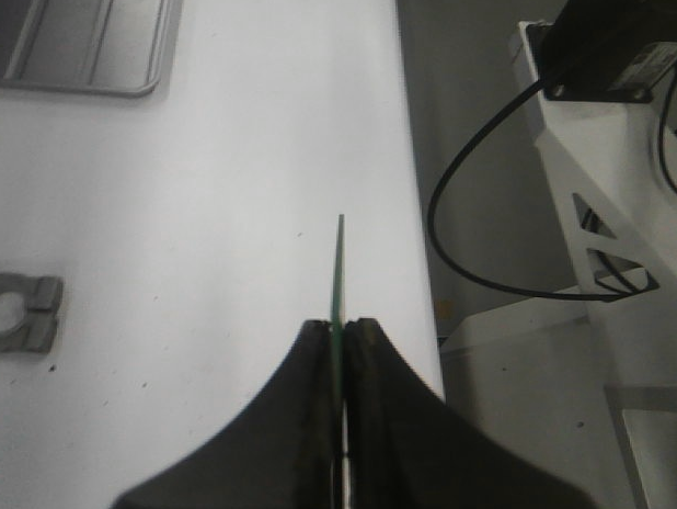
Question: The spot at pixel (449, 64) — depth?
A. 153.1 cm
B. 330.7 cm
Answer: A

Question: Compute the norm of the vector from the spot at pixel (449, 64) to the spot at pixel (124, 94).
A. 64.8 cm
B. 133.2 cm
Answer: B

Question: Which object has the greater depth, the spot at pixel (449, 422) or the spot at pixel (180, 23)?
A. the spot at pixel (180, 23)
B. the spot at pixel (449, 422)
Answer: A

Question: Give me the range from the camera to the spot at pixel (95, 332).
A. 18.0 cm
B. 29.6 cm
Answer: B

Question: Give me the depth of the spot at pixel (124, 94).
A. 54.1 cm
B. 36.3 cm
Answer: B

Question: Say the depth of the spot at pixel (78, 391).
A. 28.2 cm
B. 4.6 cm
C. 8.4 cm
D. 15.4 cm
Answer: A

